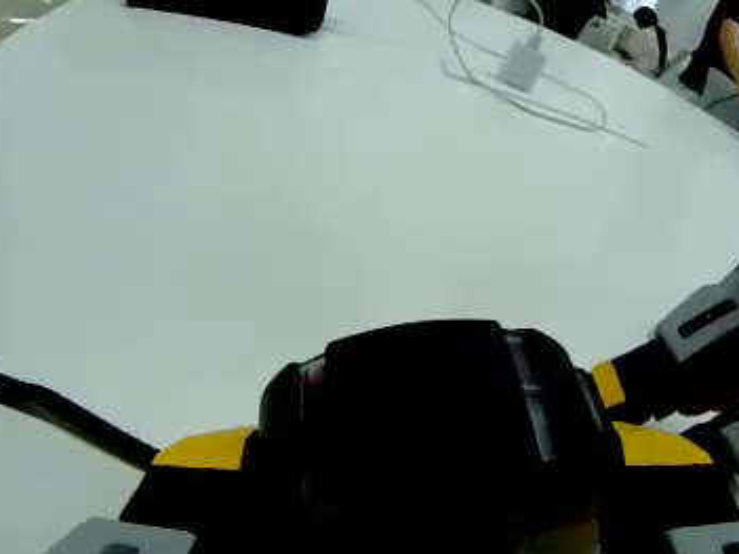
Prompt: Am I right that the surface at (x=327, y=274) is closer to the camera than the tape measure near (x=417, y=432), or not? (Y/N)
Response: N

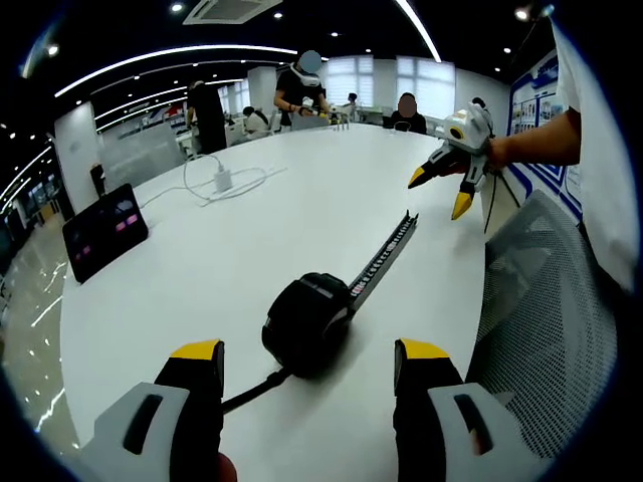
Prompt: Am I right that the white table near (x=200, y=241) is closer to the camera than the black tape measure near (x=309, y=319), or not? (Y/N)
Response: N

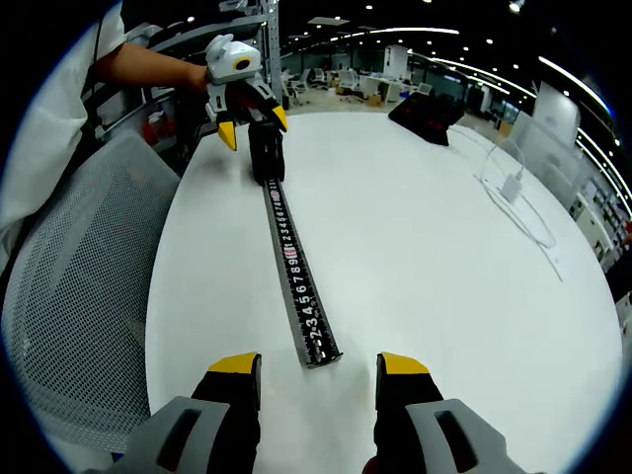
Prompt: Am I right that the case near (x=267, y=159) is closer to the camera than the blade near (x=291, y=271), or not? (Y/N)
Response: N

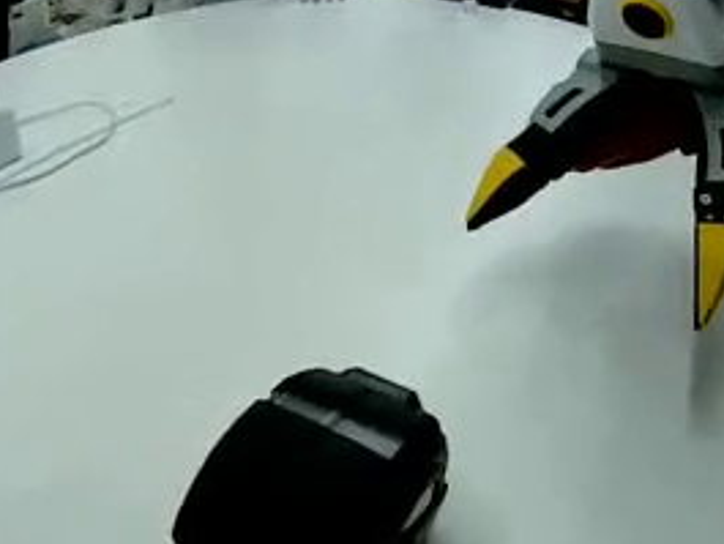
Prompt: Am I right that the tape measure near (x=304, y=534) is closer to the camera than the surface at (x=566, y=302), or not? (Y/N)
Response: Y

